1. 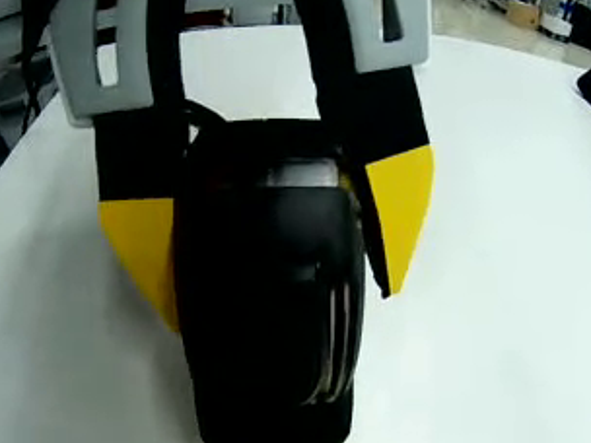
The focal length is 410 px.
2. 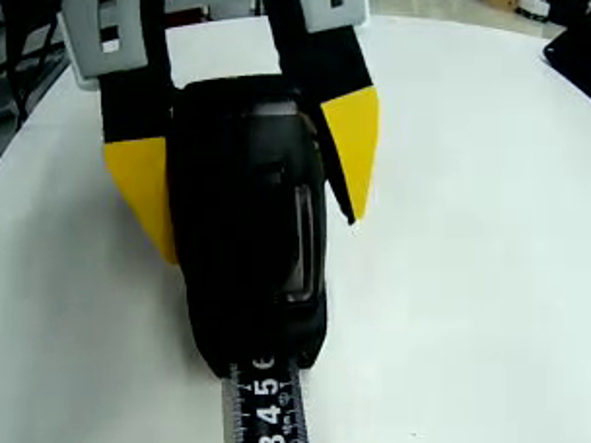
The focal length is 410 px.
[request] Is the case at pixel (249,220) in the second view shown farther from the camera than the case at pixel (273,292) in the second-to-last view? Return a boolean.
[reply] True
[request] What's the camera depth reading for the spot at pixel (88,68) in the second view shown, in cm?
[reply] 11.0 cm.
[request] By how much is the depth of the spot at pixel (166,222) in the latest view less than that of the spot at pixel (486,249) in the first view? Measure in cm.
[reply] 6.0 cm.
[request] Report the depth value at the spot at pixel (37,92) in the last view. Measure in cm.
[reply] 108.4 cm.
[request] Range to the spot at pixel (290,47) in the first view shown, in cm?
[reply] 37.8 cm.
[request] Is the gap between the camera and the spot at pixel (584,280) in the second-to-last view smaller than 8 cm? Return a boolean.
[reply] False
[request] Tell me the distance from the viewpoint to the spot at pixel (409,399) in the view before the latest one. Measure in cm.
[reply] 13.3 cm.
